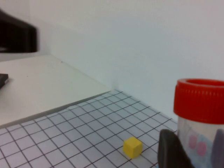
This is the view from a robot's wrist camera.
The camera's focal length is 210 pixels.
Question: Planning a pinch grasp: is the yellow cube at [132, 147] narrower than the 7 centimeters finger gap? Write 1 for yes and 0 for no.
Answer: 1

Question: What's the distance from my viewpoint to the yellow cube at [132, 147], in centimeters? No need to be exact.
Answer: The depth is 52 centimeters.

